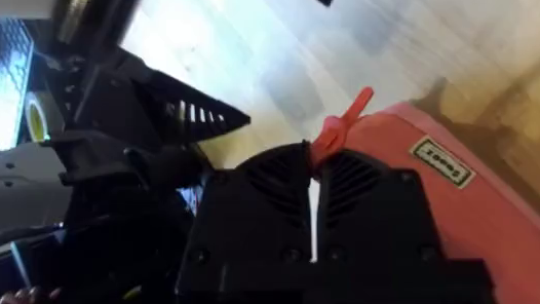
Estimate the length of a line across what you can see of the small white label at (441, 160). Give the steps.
Physical size ≈ 3.9 cm
Opposite edges: (417, 142), (470, 182)
Size in pixels = √((470 - 417)² + (182 - 142)²) = 66 px
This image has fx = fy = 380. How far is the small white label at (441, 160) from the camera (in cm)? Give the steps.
Depth = focal length · physical size / size in pixels = 380 · 3.9 / 66 = 22.5 cm
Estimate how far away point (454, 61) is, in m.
0.256
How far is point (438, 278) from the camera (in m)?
0.101
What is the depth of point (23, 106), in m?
0.760
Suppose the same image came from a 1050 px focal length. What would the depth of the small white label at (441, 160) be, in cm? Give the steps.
Depth = focal length · physical size / size in pixels = 1050 · 3.9 / 66 = 62.0 cm
